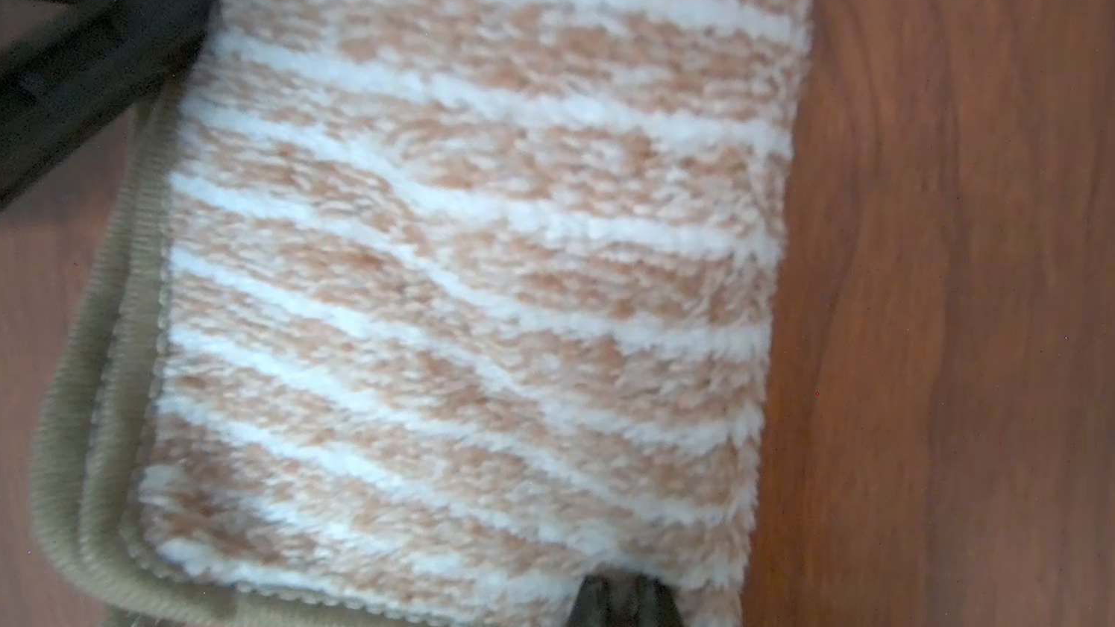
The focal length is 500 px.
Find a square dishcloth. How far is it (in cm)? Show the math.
Position in the image: (472, 254)
Edge pixels: (169, 218), (775, 290)
Apparent size = sqrt((775 - 169)^2 + (290 - 218)^2) = 610 px
Physical size: about 11.0 cm
Depth = focal length * physical size / apparent size = 500 * 11.0 / 610 = 9.0 cm
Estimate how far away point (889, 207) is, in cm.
8.5
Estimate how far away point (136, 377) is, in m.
0.09
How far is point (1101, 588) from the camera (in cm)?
8.6
